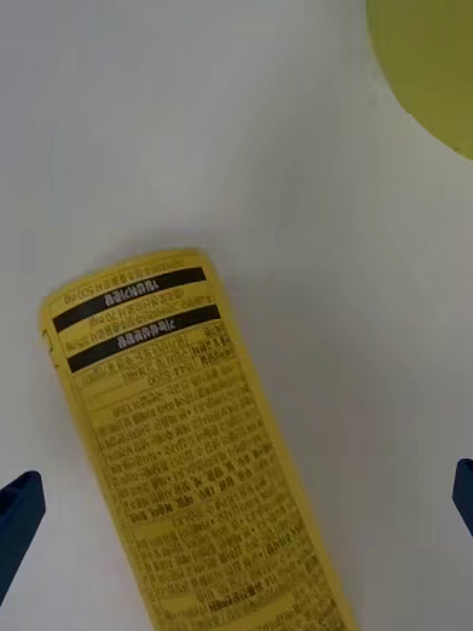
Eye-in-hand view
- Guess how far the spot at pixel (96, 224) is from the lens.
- In this image, the depth of the spot at pixel (96, 224) is roughly 233 mm.
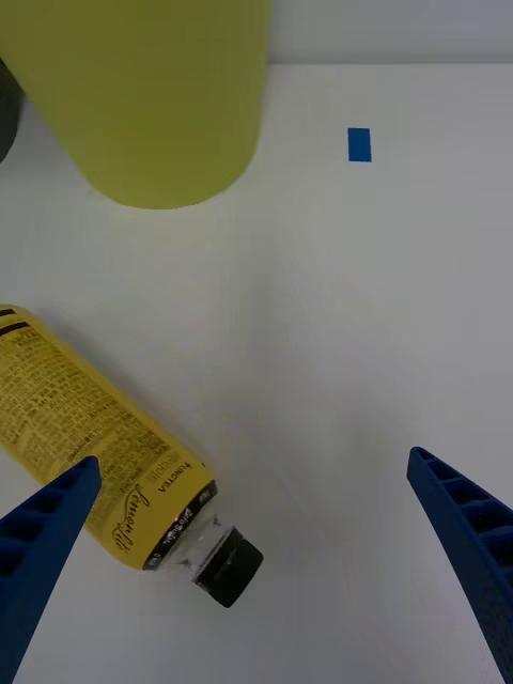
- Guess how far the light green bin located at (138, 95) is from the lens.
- In this image, the depth of the light green bin located at (138, 95) is roughly 225 mm.
